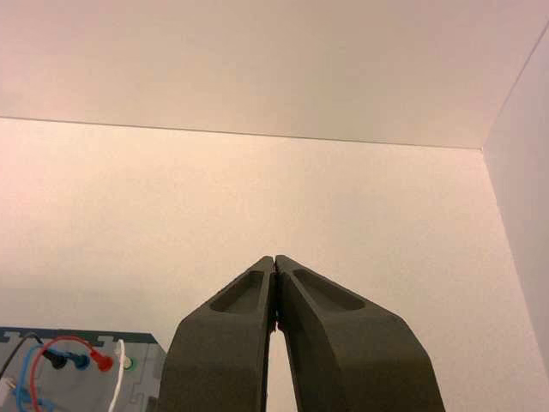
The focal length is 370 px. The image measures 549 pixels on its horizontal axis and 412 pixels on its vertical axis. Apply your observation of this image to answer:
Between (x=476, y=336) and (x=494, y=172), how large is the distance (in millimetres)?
277

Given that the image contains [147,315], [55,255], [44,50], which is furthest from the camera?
[44,50]

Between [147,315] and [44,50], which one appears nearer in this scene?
[147,315]

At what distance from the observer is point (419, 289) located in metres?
0.480

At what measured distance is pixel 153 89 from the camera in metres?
0.623

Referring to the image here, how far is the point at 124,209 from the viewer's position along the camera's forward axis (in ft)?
1.846

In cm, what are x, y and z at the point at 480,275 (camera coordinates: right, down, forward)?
(27.0, 9.2, 49.1)

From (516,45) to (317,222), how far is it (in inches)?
14.09

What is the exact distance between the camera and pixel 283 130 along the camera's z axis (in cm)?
65.3

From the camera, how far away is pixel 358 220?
0.548m

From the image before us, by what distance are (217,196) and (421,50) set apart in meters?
0.364

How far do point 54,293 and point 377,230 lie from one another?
1.500ft

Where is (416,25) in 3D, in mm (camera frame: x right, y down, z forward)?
(190, -243, 499)

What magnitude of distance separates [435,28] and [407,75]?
71 mm

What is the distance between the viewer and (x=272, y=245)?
0.520 metres

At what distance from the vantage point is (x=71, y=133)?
0.677 meters

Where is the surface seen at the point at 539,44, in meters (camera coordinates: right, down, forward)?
(0.357, -0.218, 0.509)

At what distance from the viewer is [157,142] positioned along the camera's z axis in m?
0.657

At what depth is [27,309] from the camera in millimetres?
460

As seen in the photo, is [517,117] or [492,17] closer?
[492,17]

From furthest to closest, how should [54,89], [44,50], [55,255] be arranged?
1. [54,89]
2. [44,50]
3. [55,255]

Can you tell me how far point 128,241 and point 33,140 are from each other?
0.334 meters

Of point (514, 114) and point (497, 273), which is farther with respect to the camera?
point (514, 114)
